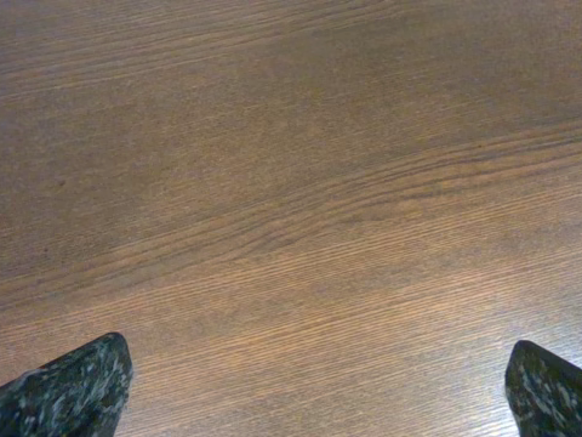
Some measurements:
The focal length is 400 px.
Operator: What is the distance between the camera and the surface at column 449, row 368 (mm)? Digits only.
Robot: 270
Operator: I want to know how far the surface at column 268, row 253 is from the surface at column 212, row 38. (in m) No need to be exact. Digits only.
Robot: 0.19
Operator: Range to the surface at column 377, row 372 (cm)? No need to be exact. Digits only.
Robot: 27
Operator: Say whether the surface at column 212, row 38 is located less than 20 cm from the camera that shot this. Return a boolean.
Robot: False
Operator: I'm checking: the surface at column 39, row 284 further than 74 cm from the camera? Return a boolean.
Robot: False
